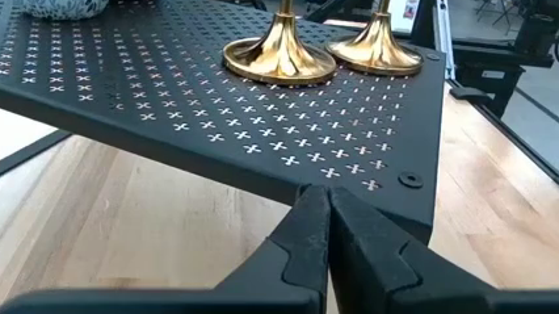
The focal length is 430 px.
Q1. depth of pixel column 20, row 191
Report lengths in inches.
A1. The camera is 13.3 in from pixel column 20, row 191.

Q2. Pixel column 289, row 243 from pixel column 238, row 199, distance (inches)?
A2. Approximately 11.5 in.

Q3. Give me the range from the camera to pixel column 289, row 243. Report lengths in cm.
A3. Somewhere near 7.4 cm.

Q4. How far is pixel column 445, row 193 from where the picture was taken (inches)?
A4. That's 15.8 in.

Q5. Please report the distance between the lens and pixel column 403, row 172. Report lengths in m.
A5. That's 0.165 m.

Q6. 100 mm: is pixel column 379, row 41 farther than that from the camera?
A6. yes

